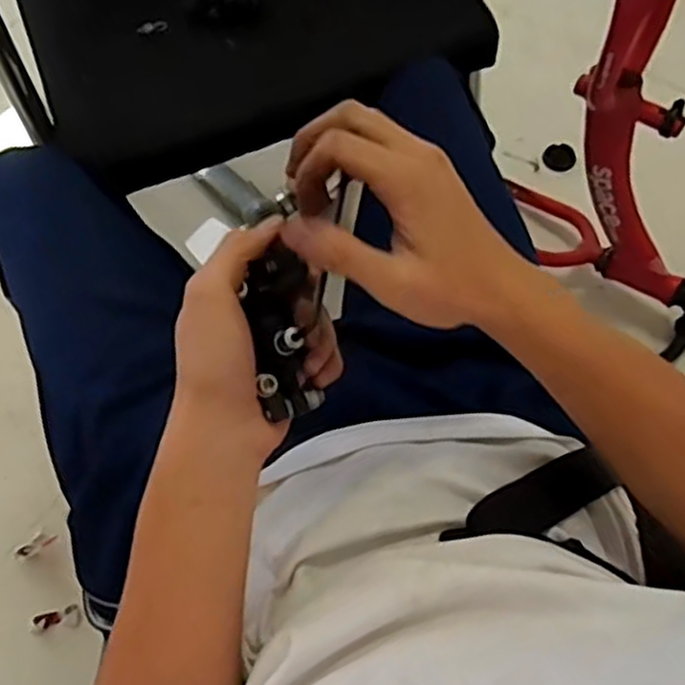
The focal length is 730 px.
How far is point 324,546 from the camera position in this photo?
0.39 meters

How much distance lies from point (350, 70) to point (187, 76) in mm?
173

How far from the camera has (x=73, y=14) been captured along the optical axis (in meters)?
0.83

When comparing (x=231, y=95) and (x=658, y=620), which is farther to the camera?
(x=231, y=95)

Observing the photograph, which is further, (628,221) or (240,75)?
(628,221)

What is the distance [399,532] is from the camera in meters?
0.39

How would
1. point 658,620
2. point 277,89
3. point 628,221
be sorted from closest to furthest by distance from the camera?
point 658,620 < point 277,89 < point 628,221

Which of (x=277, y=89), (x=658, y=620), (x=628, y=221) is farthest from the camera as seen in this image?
(x=628, y=221)

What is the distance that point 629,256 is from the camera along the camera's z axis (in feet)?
3.55

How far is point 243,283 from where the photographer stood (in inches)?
14.81

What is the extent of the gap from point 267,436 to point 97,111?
1.765 ft

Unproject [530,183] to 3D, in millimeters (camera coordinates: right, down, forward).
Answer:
(316, -266, 1253)

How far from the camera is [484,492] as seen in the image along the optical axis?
411 millimetres

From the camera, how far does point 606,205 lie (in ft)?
3.19

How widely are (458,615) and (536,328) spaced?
146mm

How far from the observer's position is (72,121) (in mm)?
770

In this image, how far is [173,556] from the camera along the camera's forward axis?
0.34 meters

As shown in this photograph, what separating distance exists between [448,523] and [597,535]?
0.10 meters

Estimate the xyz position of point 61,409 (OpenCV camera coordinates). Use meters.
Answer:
(-0.212, 0.052, 0.550)

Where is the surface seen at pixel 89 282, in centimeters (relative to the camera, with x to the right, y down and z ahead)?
(-19.0, -4.4, 55.2)

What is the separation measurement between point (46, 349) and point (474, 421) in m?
0.33

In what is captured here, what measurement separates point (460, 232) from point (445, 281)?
0.083 ft
